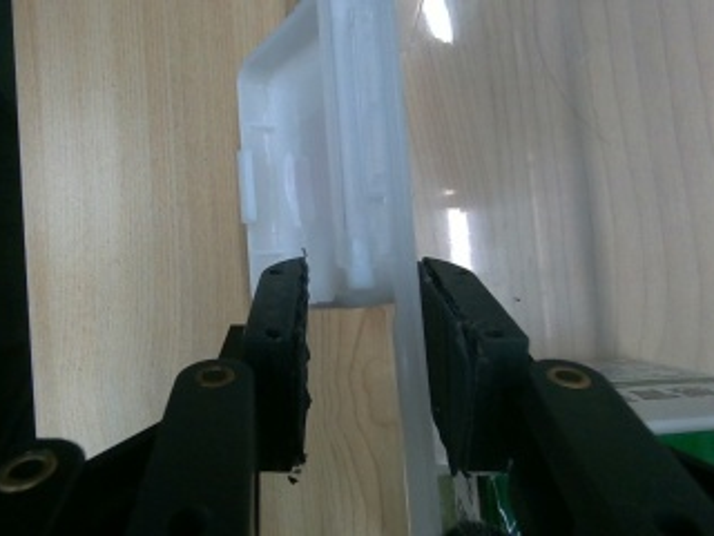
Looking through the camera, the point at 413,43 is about 19 centimeters away.
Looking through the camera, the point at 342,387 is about 18 centimeters away.
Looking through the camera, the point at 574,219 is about 18 centimeters away.
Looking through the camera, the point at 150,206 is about 18 centimeters away.
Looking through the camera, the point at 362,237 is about 7 centimeters away.
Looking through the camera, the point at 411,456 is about 8 centimeters away.
